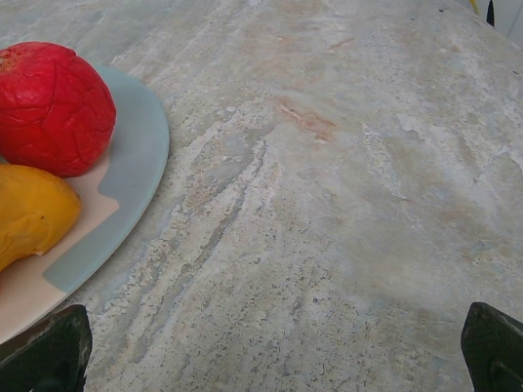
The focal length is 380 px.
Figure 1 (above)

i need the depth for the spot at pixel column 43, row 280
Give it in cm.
15.8 cm
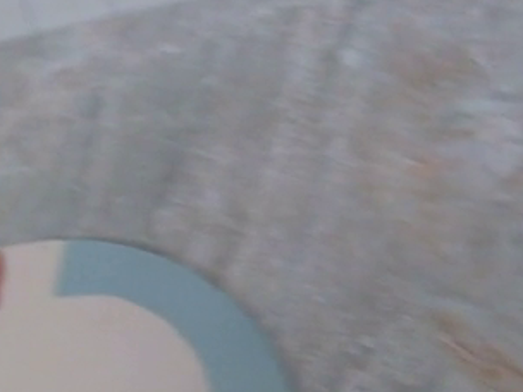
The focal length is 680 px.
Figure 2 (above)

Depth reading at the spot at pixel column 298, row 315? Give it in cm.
30.7 cm
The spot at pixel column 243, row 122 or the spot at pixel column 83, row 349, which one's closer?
the spot at pixel column 83, row 349
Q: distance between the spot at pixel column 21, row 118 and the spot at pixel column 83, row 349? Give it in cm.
17.9 cm
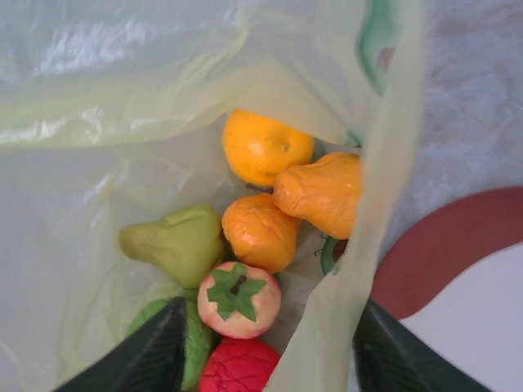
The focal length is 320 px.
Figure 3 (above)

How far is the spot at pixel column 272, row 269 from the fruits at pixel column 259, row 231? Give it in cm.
3.4 cm
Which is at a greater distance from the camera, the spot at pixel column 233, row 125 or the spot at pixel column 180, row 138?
the spot at pixel column 180, row 138
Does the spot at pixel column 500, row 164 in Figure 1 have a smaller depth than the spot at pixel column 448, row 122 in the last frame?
yes
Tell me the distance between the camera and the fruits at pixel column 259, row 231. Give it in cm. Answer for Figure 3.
23.8 cm
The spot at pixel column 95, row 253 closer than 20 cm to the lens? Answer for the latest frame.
no
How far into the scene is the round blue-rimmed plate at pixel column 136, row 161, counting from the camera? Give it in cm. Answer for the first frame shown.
20.7 cm
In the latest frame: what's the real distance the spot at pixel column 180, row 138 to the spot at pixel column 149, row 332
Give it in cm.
28.4 cm
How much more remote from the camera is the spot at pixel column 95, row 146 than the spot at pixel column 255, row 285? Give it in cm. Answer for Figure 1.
3.6 cm
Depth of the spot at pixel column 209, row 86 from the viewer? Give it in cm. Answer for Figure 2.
41.4 cm
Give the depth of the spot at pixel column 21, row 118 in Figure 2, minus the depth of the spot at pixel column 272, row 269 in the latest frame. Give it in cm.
16.9 cm
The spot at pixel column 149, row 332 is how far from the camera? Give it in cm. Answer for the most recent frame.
7.6 cm
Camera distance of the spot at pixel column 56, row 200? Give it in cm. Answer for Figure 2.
37.1 cm
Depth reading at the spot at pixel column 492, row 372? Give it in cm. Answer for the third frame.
21.6 cm
